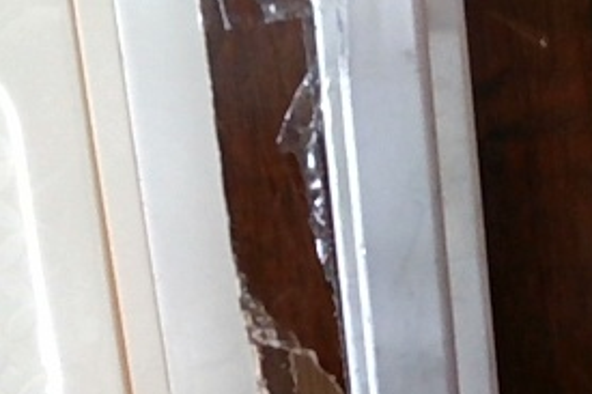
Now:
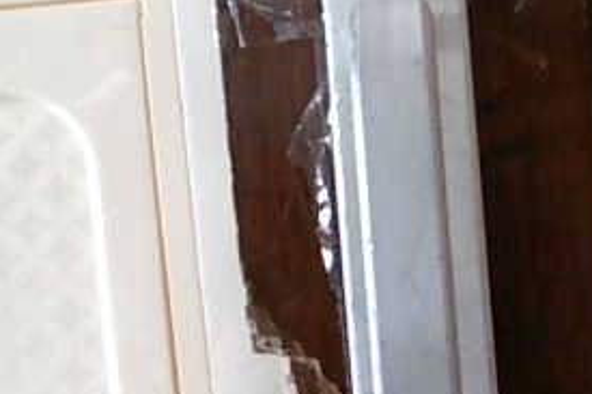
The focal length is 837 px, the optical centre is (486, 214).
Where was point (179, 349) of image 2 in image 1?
[130, 347]
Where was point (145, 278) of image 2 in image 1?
[85, 263]
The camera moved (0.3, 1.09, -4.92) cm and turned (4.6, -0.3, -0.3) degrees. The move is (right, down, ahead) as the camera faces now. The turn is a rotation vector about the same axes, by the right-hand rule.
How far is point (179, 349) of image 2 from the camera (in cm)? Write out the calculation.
Same point in image 1: (130, 347)
Lens distortion: small
Corrected for the turn = (130, 347) rotated by (-4.6, 0.3, 0.3) degrees = (129, 415)
Parallax in y = 415 - 349 = 66 px
Pixels from centre = 415 - 214 = 201 px
Depth = (focal length * move down - pixels from centre * move ahead) / parallax = (837 * 1.09 - 201 * (-4.92)) / 66 = (912.33 - (-988.92)) / 66 = 1901.25 / 66 = 28.8 cm
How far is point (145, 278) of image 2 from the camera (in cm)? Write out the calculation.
Same point in image 1: (85, 263)
Lens distortion: small
Corrected for the turn = (85, 263) rotated by (-4.6, 0.3, 0.3) degrees = (87, 329)
Parallax in x = 87 - 145 = -58 px
Pixels from centre = 87 - 486 = -399 px
Depth = (focal length * move right - pixels from centre * move ahead) / parallax = (837 * 0.3 - (-399) * (-4.92)) / (-58) = (251.1 - 1963.08) / (-58) = -1711.98 / (-58) = 29.5 cm
